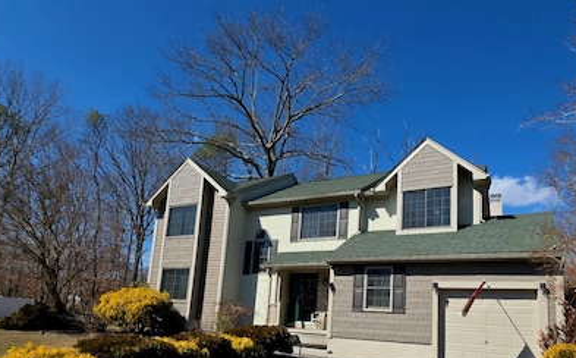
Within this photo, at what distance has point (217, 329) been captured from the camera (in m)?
16.9

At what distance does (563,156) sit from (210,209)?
14.7m

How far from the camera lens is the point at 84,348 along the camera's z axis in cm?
773

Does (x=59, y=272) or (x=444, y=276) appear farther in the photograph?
(x=59, y=272)

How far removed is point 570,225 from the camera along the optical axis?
12802mm

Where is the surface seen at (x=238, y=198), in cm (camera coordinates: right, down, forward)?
(-221, 96, 1964)

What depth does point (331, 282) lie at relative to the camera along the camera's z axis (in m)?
14.5

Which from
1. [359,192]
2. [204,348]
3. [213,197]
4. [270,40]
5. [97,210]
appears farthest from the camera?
[270,40]

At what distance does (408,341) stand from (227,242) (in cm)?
919

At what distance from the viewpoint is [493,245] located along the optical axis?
11.9 meters

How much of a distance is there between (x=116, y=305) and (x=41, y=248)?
18.1ft

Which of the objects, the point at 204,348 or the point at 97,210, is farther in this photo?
the point at 97,210

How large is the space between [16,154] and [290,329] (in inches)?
784

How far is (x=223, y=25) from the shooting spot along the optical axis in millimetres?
28950

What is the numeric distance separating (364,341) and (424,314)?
2235 mm

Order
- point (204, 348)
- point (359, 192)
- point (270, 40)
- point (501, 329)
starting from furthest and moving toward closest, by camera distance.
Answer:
point (270, 40) > point (359, 192) > point (501, 329) > point (204, 348)

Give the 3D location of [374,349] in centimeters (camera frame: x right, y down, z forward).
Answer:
(282, 555, 1298)

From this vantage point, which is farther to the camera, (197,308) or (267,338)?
(197,308)

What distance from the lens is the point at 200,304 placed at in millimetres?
18508

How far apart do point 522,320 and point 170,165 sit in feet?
82.3

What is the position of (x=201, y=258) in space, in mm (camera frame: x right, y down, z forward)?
(-3792, 3630, 19096)

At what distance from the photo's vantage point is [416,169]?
1551 cm

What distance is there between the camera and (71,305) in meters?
21.1
